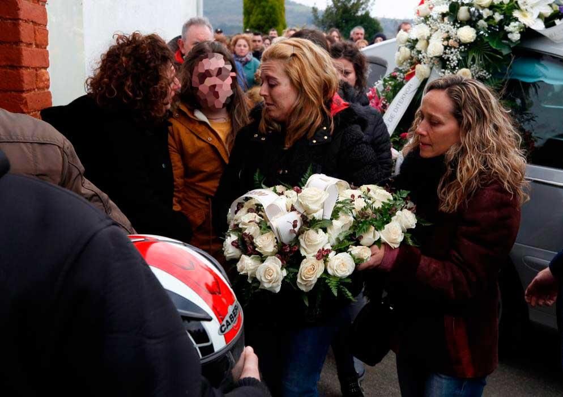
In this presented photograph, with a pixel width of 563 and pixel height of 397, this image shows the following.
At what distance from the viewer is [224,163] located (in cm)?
325

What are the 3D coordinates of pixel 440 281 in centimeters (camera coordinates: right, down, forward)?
(58, 30, 215)

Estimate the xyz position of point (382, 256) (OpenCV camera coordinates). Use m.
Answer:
(0.37, 0.21, 2.15)

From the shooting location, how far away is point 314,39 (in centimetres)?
416

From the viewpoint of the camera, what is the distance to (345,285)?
2.30 meters

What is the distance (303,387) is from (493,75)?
108 inches

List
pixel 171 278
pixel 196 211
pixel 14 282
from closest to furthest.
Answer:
pixel 14 282
pixel 171 278
pixel 196 211

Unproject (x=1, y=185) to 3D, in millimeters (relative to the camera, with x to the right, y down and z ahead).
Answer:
(-412, -20, 863)

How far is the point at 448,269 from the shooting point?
2.16 m

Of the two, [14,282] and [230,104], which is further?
[230,104]

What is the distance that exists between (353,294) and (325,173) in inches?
21.6

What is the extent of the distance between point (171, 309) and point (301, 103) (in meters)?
1.81

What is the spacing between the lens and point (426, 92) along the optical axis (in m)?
2.51

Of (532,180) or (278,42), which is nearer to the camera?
(278,42)

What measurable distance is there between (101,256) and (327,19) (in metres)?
38.4

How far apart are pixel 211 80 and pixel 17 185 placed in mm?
2476

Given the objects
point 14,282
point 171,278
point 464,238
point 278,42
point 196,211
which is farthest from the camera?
point 196,211

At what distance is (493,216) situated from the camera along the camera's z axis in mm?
2133

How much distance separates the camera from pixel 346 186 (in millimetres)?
2279

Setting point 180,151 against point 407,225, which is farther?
point 180,151

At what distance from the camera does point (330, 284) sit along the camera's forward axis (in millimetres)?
1987

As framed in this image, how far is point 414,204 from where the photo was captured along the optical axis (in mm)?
2359

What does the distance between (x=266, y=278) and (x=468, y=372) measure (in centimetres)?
88
